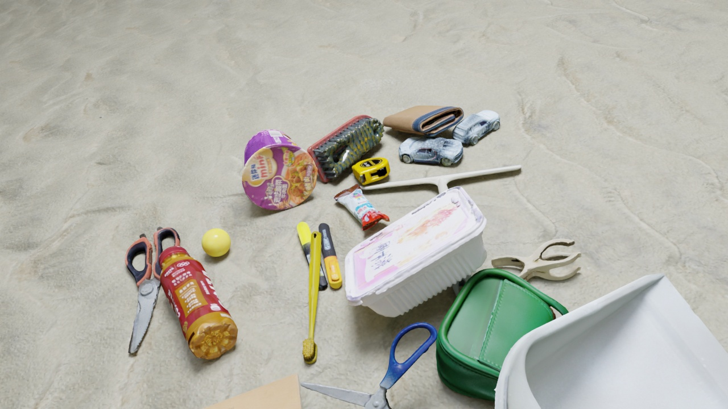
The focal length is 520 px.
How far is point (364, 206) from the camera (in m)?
0.745
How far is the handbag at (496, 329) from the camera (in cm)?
54.7
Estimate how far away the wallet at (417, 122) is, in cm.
87.3
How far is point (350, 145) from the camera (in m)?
0.828
